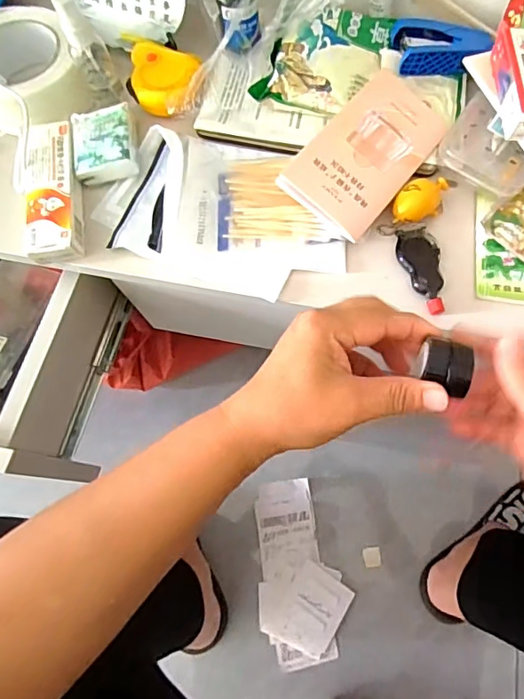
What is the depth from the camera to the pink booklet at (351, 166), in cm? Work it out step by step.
Edge pixels: (416, 93), (313, 214)
True size parallel to the image plane: about 14.3 cm
Size in pixels = sqrt((416 - 313)^2 + (214 - 93)^2) = 159 px
Focal length: about 500 px
Distance from the camera = focal length * true size / size in pixels = 500 * 14.3 / 159 = 45.0 cm
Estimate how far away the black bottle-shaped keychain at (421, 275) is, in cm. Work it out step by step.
Edge pixels: (398, 231), (442, 313)
True size parallel to the image plane: about 8.1 cm
Size in pixels = sqrt((442 - 398)^2 + (313 - 231)^2) = 93 px
Distance from the camera = focal length * true size / size in pixels = 500 * 8.1 / 93 = 43.5 cm
